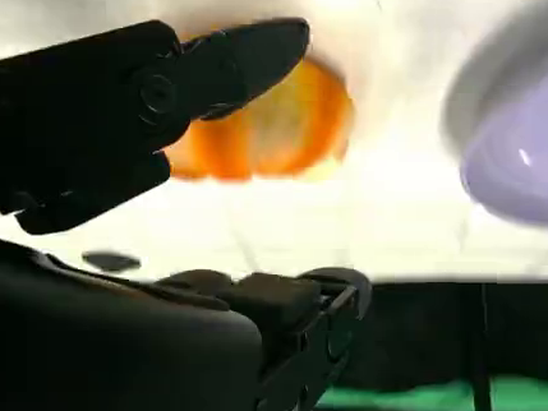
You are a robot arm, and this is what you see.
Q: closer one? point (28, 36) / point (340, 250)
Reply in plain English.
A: Point (28, 36) is closest.
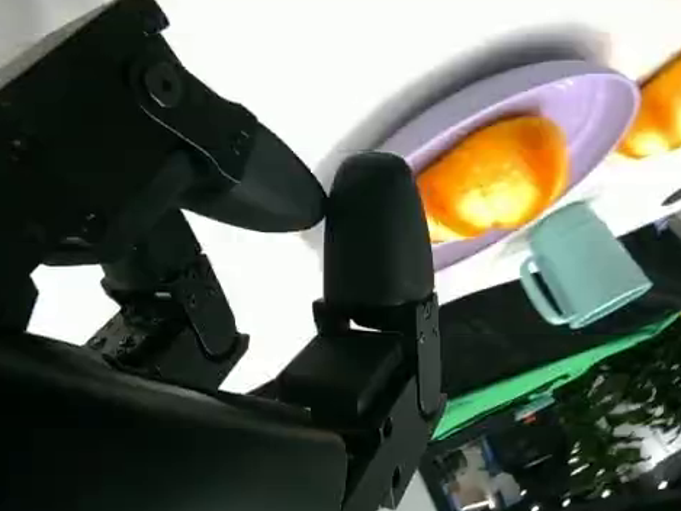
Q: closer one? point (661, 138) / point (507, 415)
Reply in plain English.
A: Point (661, 138) is closest.
